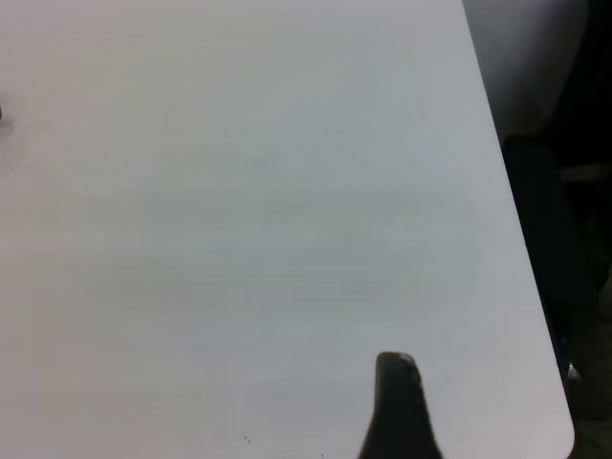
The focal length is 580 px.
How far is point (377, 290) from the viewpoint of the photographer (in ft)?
1.671

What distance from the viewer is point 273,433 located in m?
0.447

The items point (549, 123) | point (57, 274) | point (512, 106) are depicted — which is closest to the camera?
point (57, 274)

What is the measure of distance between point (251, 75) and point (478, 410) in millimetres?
405

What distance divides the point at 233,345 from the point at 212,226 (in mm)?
117

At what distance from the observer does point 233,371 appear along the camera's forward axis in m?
0.470

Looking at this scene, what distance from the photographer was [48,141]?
22.87 inches

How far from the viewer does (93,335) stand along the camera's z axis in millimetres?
483

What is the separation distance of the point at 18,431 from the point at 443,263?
37.2 centimetres

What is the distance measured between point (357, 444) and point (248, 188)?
25.1 centimetres

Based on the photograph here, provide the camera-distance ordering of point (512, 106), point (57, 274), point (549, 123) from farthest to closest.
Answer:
1. point (512, 106)
2. point (549, 123)
3. point (57, 274)

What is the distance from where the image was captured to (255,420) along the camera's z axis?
45.2cm

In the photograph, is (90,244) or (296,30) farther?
(296,30)

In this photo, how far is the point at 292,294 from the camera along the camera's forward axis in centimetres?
50.5

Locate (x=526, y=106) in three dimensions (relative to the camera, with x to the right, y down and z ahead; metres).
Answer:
(0.434, -0.247, 1.130)

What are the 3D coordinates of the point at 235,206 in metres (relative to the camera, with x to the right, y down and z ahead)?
(-0.061, -0.027, 0.549)

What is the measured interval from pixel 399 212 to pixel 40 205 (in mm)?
334

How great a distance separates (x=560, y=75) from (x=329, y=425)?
2.865 ft

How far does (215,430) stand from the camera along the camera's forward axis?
17.60 inches

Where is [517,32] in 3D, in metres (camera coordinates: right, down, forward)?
(0.367, -0.343, 0.993)

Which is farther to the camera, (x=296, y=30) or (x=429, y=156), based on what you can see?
(x=296, y=30)

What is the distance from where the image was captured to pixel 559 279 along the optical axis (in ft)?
2.312

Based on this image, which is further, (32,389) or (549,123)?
(549,123)
